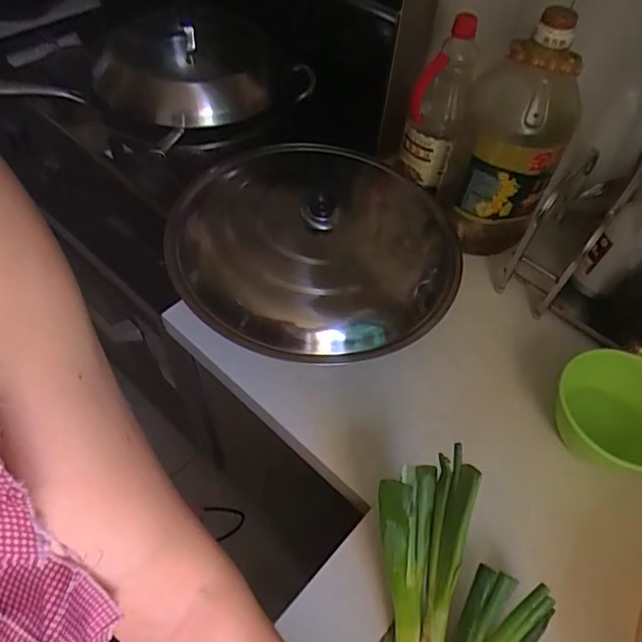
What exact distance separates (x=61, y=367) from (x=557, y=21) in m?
0.621

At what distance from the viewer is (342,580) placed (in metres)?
0.558

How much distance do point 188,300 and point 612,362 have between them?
53.7 cm

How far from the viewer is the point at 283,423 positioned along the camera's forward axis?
2.128ft

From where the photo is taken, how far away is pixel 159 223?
2.740 ft

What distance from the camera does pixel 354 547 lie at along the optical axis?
1.877ft

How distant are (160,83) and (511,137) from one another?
507mm

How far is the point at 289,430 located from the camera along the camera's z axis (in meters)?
0.645

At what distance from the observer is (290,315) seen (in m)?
0.629

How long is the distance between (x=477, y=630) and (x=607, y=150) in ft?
2.120

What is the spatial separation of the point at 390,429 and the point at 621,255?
15.11 inches

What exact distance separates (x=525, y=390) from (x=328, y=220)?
1.237 ft

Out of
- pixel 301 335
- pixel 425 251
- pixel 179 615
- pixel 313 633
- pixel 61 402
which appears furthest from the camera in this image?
pixel 425 251

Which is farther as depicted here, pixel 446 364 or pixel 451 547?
pixel 446 364

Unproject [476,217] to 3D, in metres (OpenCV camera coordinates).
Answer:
(0.235, -0.157, 0.772)

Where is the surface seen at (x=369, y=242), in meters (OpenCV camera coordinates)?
(0.066, -0.107, 0.702)

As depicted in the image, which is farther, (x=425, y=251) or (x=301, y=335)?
(x=425, y=251)

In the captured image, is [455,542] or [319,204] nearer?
[455,542]

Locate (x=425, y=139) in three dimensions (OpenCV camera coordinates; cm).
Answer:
(16.2, -28.2, 79.3)

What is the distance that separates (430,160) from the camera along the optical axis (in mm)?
830

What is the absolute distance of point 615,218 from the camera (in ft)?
2.178

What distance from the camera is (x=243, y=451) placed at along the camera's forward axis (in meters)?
0.927

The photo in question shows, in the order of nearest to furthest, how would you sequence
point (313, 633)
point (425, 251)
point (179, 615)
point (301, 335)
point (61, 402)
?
point (61, 402)
point (179, 615)
point (313, 633)
point (301, 335)
point (425, 251)
